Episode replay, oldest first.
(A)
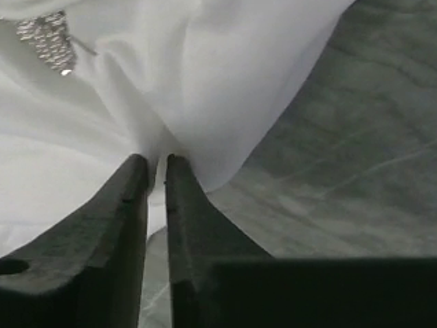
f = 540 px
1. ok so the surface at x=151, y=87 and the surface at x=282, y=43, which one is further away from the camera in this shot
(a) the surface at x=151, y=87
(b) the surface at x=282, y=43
(a)
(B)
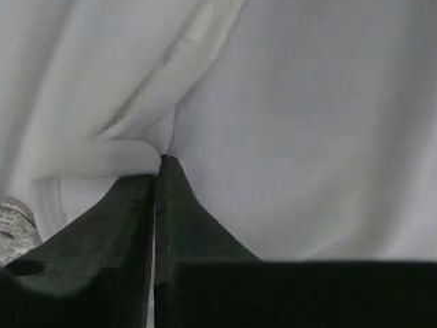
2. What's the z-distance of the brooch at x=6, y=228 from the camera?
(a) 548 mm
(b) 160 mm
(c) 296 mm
(b)
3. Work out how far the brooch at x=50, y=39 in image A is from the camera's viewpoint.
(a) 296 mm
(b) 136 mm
(b)
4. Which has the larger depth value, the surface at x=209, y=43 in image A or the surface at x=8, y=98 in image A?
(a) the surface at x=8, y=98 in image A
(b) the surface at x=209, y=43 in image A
(a)
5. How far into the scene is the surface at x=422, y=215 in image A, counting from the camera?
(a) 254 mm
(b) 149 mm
(b)
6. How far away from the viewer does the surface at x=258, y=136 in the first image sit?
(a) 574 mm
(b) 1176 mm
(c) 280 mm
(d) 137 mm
(d)
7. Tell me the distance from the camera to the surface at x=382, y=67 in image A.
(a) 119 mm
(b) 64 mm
(a)
